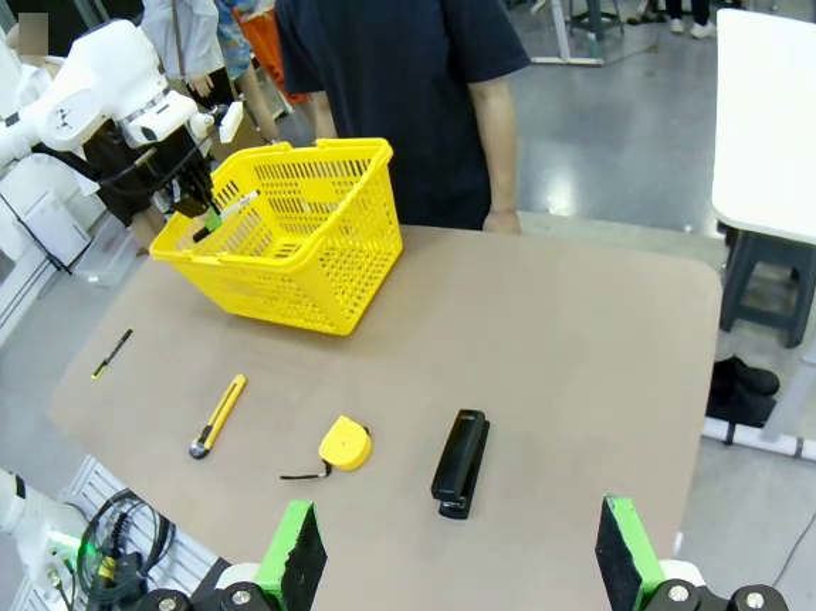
With the gripper opened to 6 cm, will the black stapler fit between the fingers? Answer: Yes.
How long is the black stapler from one end to the other? Answer: A ruler laid along the black stapler would read about 11.9 cm.
